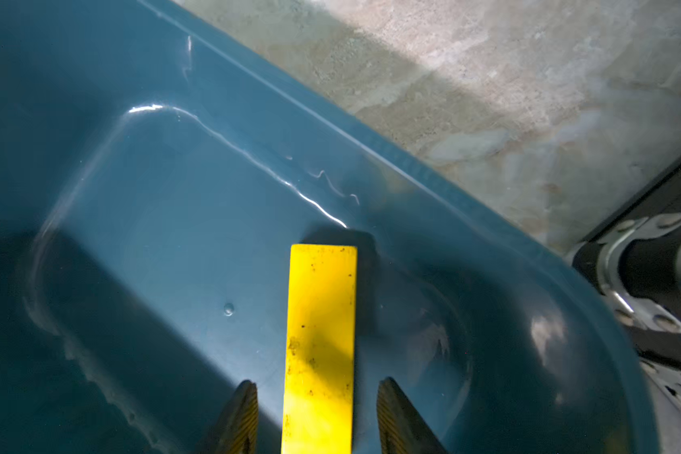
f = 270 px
How far left or right of the fingertips is the dark teal bin near 131,165 (centimetres)? Format: JSON Use signs: + is right.
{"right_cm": -9.3}
Please report the distance between the fingertips and the yellow bar near 316,450. (in centimetres) Format: JSON
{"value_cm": 2.7}
Self-check: in my camera frame, up or down to aim at the dark teal bin near 131,165? Format: JSON
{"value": "up"}
How far forward, along the gripper's axis, is the dark teal bin near 131,165 from the tips of the jaws (centimetres)? Format: JSON
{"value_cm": 7.9}
